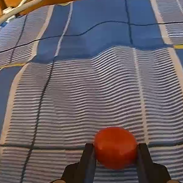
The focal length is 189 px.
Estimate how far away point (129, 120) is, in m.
0.142
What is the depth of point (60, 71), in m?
0.193
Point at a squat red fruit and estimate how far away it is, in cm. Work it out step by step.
Pixel: (116, 147)
Opposite edges: (115, 126), (115, 170)
Size in pixels = 170 − 126 = 44 px
Physical size ≈ 2.7 cm
Distance from the camera = focal length × physical size / size in pixels = 189 × 2.7 / 44 = 11.6 cm
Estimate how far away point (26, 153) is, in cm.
14.0
